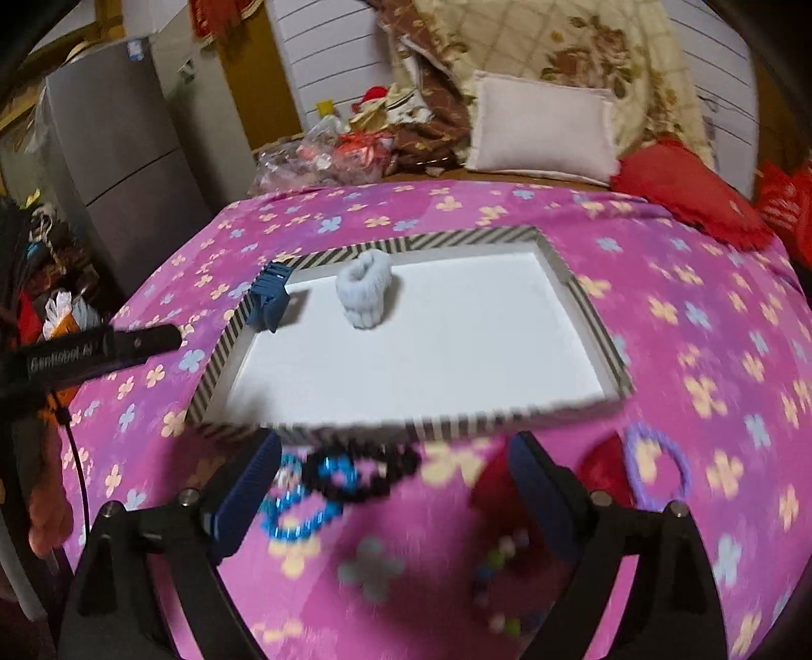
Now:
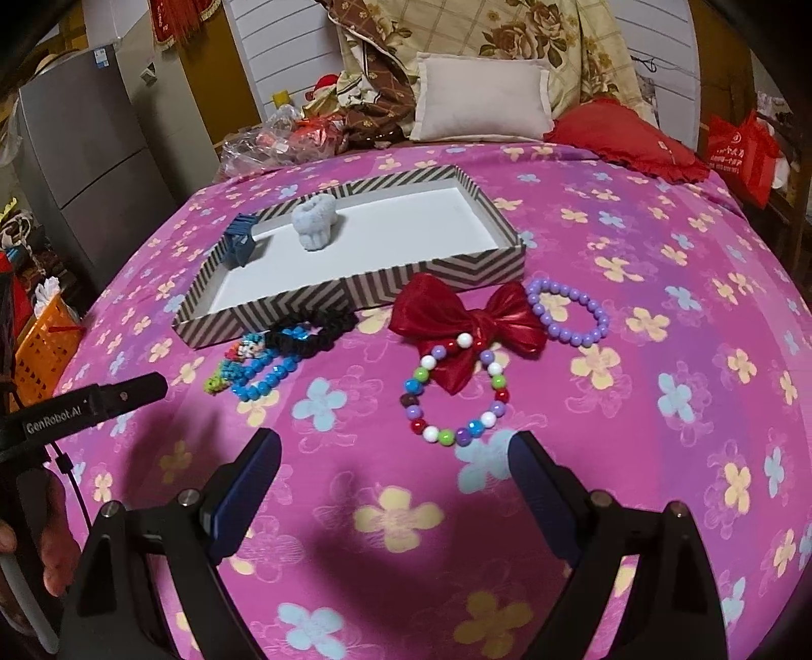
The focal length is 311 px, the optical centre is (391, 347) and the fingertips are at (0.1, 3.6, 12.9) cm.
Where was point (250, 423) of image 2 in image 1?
[285, 570]
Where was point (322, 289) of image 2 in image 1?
[379, 430]
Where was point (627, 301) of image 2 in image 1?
[711, 445]
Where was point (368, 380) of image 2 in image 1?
[430, 552]
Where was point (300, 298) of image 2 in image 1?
[349, 434]
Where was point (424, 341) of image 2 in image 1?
[503, 518]
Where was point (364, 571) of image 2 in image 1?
out of view
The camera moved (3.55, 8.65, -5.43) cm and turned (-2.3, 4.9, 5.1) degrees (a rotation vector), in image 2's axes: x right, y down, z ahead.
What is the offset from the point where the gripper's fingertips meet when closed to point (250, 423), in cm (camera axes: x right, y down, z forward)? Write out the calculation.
In image 1: (285, 570)
Lens distortion: too large to triangulate
Depth ≈ 20.6 cm
Right of the camera ≈ -10.3 cm
Down from the camera ≈ 5.5 cm
From the fingertips = (right, down, depth) − fingertips = (-10.3, 5.5, 20.6) − (0.1, 3.6, 12.9) = (-10.4, 1.9, 7.7) cm
If I closed now, would that point be between the fingertips? no
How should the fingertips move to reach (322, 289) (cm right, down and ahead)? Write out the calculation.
In image 1: (379, 430)
Lens distortion: small
Without the rotation = (379, 430) rotated by (2.3, -4.9, -5.1) degrees = (359, 419)
Parallax in y = 419 − 289 = 130 px
Pixels from centre = 419 − 347 = 72 px
Depth = (focal length × move down − pixels from centre × move ahead) / parallax = (311 × 8.65 − 72 × (-5.43)) / 130 = (2690.15 − (-390.96)) / 130 = 3081.11 / 130 = 23.7 cm
Right of the camera ≈ -5.5 cm
Down from the camera ≈ -4.6 cm
From the fingertips = (right, down, depth) − fingertips = (-5.5, -4.6, 23.7) − (0.1, 3.6, 12.9) = (-5.6, -8.2, 10.8) cm
If I closed now, would that point be between the fingertips? no
